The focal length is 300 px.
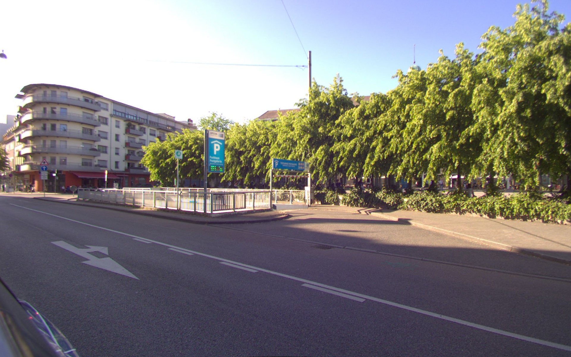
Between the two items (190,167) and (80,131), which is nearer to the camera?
(190,167)

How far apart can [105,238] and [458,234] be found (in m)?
10.4

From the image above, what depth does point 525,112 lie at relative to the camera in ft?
34.6

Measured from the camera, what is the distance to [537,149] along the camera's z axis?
10979 millimetres

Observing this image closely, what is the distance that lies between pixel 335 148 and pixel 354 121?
1.89m

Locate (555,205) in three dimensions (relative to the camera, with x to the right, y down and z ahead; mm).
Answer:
(9809, 968, 10627)

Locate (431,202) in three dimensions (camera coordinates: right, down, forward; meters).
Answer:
(7.20, 1.14, 14.18)

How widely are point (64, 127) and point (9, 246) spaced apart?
5641cm

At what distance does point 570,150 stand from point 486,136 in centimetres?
255

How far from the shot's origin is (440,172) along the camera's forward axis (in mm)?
13993

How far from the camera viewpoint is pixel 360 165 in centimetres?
1736

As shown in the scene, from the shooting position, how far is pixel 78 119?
173ft

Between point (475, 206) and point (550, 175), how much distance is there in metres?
2.71

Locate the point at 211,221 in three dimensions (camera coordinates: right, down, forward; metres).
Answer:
(-2.84, 1.76, 12.09)

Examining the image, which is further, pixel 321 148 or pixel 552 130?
pixel 321 148

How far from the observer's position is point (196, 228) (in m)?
10.8

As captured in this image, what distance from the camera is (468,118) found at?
41.3 feet

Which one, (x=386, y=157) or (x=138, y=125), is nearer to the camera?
(x=386, y=157)

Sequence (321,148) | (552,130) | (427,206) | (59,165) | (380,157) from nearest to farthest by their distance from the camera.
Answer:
1. (552,130)
2. (427,206)
3. (380,157)
4. (321,148)
5. (59,165)

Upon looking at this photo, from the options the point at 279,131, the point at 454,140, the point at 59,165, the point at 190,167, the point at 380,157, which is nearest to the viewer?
the point at 454,140

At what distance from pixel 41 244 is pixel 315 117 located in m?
15.7

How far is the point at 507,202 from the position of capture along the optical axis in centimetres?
1176

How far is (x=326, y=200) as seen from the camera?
2042 centimetres
